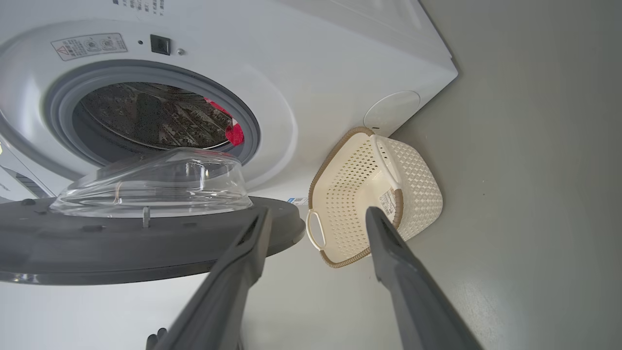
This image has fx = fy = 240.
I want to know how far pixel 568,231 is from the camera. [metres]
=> 0.274 metres
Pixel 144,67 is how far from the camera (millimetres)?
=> 297 millimetres
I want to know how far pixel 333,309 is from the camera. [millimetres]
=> 762 millimetres
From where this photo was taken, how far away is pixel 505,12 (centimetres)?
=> 33.9 centimetres
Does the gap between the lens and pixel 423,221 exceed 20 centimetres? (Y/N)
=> Y
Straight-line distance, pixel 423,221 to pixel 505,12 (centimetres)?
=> 34.0 centimetres
